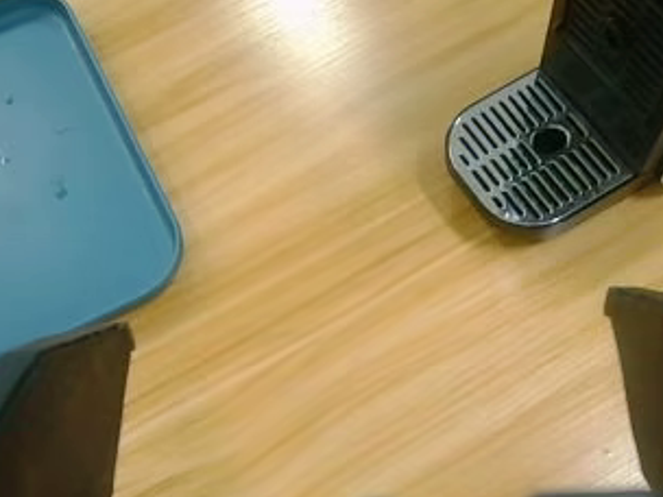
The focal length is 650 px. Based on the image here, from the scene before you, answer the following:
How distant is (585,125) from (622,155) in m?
0.026

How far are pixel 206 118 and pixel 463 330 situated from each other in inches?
7.79

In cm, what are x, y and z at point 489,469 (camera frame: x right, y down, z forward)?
(7.5, 10.4, 29.2)

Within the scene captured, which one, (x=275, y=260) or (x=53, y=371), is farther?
(x=275, y=260)

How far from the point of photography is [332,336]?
0.332 m

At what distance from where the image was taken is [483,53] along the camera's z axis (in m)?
0.410

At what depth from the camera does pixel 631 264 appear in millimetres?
336

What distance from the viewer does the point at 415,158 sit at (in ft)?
1.246

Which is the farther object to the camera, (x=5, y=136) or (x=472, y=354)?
(x=5, y=136)

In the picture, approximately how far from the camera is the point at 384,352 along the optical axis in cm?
32.6

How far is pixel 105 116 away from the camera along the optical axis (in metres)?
0.410

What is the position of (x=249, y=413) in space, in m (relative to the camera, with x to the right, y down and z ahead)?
(-0.041, 0.082, 0.317)

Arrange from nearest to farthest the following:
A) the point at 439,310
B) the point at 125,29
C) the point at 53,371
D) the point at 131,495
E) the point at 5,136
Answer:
1. the point at 53,371
2. the point at 131,495
3. the point at 439,310
4. the point at 5,136
5. the point at 125,29

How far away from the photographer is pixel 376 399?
0.314 meters

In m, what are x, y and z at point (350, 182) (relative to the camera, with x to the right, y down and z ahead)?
(0.011, -0.036, 0.376)

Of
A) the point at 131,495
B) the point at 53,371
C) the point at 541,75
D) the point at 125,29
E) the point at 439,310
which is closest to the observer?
the point at 53,371

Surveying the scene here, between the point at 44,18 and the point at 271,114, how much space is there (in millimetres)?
166

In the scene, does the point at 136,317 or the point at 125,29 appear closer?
the point at 136,317

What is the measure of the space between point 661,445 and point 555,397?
22.2cm

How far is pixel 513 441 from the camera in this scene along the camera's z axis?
298 mm

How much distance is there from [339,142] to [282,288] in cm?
9.5

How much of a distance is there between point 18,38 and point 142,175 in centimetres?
13.9

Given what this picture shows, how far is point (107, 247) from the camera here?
1.207 ft
